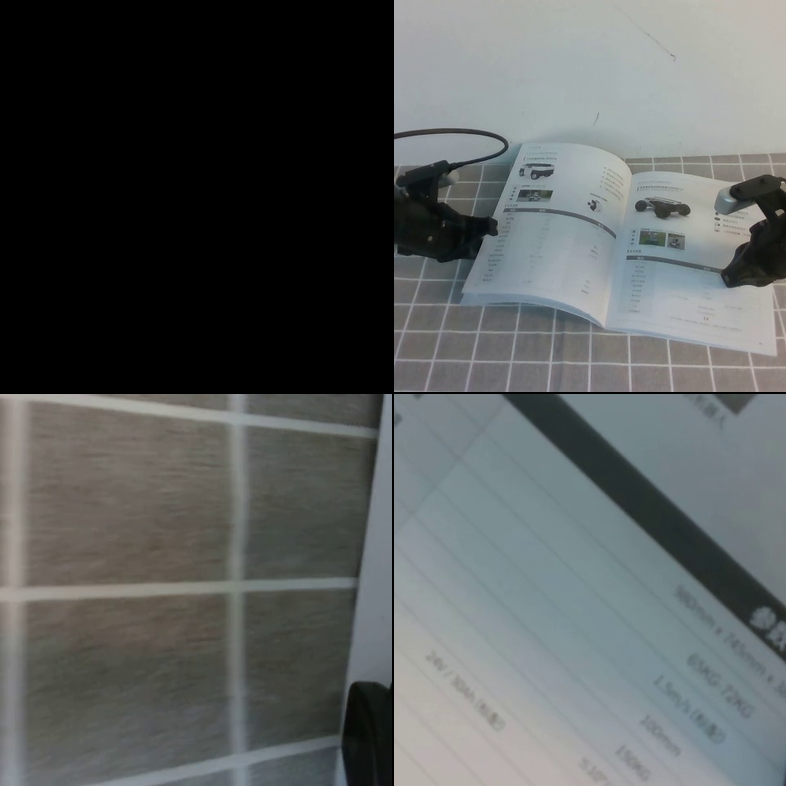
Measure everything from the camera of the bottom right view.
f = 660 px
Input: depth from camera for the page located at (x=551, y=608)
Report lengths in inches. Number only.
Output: 5.3
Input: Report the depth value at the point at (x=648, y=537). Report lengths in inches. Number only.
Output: 5.2
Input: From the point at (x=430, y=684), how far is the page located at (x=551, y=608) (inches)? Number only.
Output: 1.2
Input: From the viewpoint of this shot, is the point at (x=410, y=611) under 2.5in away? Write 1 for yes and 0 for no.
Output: 0
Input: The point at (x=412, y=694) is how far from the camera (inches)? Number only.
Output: 5.5
